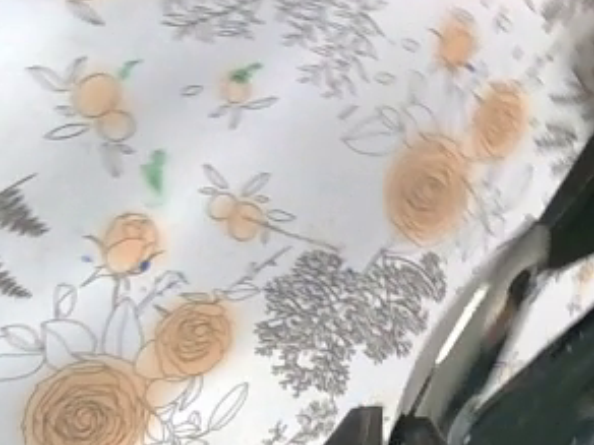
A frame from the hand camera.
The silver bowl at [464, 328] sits 13.9 centimetres from the camera.
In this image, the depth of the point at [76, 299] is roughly 24.7 centimetres.
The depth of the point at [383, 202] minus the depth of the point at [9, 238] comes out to 6.4 centimetres.
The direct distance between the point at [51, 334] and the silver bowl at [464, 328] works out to 14.8 centimetres.
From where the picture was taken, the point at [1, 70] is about 22.5 centimetres away.
